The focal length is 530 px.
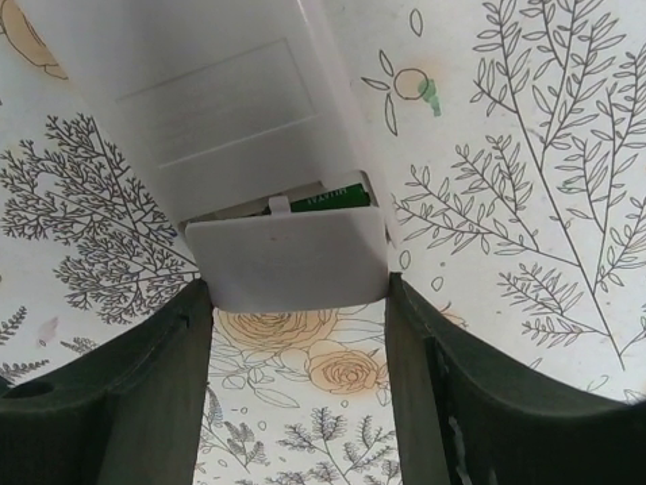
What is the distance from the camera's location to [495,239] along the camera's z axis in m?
0.16

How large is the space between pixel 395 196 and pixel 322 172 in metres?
0.03

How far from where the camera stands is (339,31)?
11.7cm

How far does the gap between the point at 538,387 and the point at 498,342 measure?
119mm

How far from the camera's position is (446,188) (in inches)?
5.77

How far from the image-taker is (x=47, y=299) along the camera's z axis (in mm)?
170

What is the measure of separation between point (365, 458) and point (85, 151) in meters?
0.18

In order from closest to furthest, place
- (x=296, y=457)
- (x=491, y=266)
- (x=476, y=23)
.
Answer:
(x=476, y=23) < (x=491, y=266) < (x=296, y=457)

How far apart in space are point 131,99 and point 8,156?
52mm

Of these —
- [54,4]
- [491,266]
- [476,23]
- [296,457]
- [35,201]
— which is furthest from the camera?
[296,457]

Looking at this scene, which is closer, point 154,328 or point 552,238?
point 154,328

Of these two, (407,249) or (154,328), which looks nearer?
(154,328)

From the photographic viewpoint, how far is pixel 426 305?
122 mm

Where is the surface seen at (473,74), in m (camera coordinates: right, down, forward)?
(0.036, -0.040, 0.125)

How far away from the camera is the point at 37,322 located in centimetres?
17.7

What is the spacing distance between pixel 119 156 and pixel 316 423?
140 mm

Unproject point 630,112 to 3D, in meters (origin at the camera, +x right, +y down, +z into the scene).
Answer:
(0.077, -0.033, 0.133)

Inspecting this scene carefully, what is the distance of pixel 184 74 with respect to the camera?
0.10m

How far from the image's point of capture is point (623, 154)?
14.1cm

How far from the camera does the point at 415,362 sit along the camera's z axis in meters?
0.11

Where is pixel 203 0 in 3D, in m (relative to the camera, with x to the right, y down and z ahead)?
(-0.022, -0.044, 0.094)

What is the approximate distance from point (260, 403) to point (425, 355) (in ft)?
0.42
